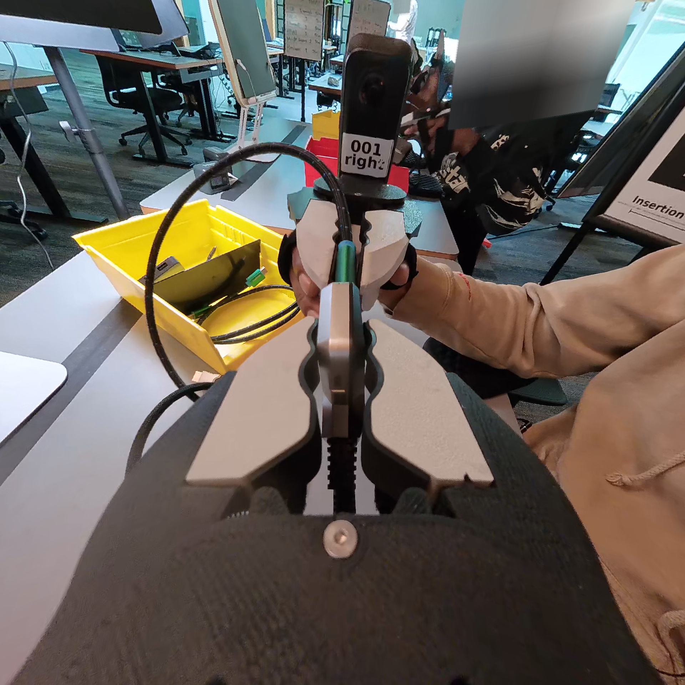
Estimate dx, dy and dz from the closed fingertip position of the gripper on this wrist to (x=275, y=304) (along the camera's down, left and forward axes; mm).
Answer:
(-57, 114, 352)

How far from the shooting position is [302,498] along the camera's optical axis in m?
0.291

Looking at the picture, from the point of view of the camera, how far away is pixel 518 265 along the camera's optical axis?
87.26 inches

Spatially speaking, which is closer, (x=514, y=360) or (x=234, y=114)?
(x=514, y=360)

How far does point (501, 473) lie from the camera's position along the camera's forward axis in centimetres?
6.5

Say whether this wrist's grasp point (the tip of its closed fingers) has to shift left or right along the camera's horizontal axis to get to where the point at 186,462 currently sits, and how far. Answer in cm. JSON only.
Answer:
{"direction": "left", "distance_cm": 3.5}

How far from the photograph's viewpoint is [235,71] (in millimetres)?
790

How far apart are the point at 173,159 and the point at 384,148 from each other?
139.66 inches

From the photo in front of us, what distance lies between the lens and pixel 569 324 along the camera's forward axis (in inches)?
13.83

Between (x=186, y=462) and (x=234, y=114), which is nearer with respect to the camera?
(x=186, y=462)

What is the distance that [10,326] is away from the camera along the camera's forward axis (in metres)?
0.404

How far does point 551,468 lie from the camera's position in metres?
0.355

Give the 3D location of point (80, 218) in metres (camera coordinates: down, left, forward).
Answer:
(-0.824, 1.739, 1.904)

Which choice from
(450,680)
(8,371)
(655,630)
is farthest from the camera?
(8,371)

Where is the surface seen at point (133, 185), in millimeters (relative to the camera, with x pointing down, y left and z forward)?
(-1306, 1740, 2394)

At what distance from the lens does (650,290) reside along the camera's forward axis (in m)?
0.307

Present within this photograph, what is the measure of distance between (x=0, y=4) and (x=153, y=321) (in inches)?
13.21

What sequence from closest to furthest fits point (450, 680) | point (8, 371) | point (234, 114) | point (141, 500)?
point (450, 680), point (141, 500), point (8, 371), point (234, 114)

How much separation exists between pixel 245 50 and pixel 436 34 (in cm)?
493.8

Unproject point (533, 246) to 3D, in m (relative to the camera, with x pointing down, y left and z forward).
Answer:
(-0.831, -1.654, 2.484)

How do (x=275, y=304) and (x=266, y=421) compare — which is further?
(x=275, y=304)

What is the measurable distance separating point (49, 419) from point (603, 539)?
58.9 cm

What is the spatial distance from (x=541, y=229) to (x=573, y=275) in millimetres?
793

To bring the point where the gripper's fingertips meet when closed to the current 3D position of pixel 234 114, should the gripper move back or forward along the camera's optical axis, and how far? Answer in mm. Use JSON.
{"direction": "forward", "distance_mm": 4084}

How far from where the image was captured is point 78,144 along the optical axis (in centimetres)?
284.1

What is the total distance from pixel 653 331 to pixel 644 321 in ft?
0.048

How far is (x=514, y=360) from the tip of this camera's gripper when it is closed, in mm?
340
